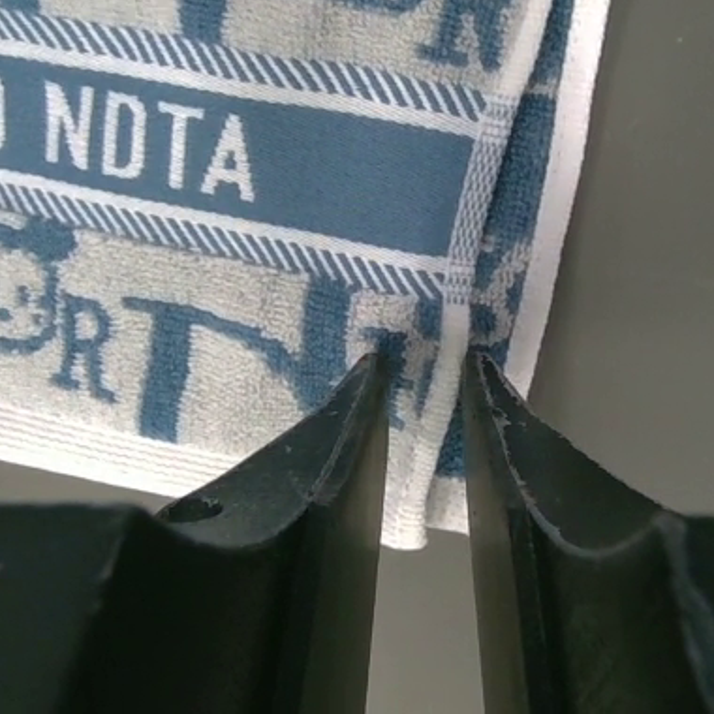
The off-center distance of the towel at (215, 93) from the gripper centerline is 41 mm to the left.
In the gripper's forward direction, the gap from the tips to the towel measures 39 mm.
